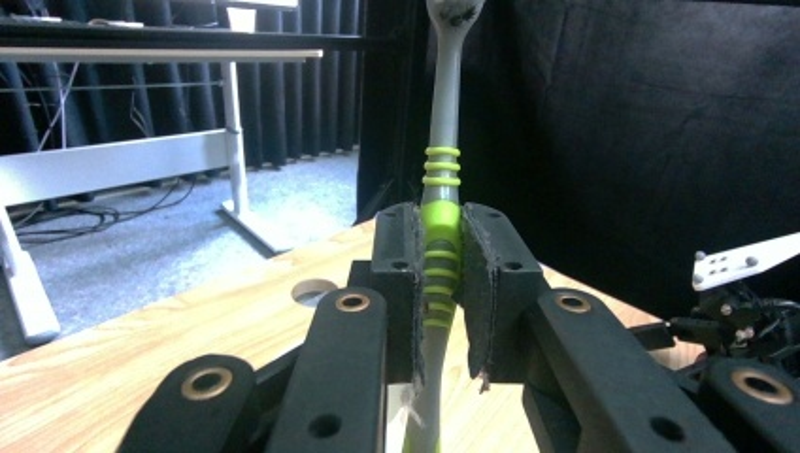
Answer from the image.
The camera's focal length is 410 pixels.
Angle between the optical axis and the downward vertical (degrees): 62
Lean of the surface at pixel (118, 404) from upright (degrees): 90
